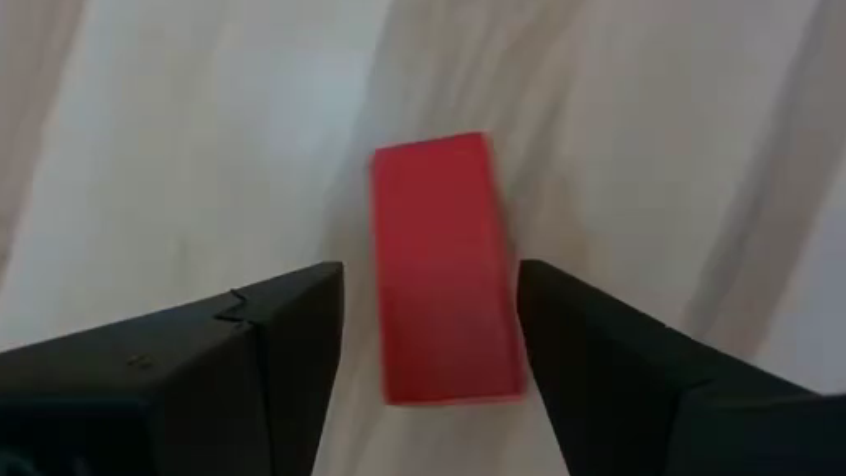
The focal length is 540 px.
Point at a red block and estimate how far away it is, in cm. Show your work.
Pixel: (443, 251)
Endpoints: (438, 141), (455, 402)
Apparent size = sqrt((455 - 438)^2 + (402 - 141)^2) = 262 px
Actual size ≈ 6.0 cm
Distance = focal length * actual size / apparent size = 540 * 6.0 / 262 = 12.4 cm
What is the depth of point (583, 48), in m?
0.130
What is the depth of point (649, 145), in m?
0.127
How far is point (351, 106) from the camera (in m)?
0.142
